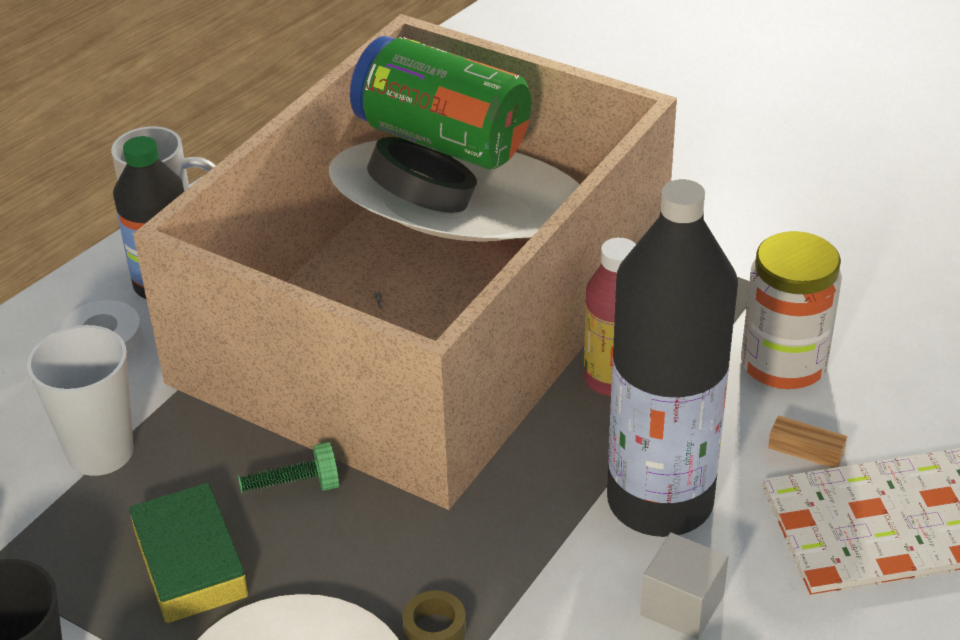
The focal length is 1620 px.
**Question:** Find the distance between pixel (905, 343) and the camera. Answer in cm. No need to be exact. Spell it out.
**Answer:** One hundred forty-six centimetres

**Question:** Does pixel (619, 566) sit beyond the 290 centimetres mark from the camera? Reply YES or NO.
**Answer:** NO

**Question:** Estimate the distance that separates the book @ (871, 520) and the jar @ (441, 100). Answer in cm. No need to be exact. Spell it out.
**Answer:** Fifty-two centimetres

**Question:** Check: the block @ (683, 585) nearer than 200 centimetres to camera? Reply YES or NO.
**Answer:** YES

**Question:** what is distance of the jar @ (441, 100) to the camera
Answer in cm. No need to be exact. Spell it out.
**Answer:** One hundred forty-four centimetres

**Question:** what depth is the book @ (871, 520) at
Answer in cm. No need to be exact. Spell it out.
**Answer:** One hundred twenty-nine centimetres

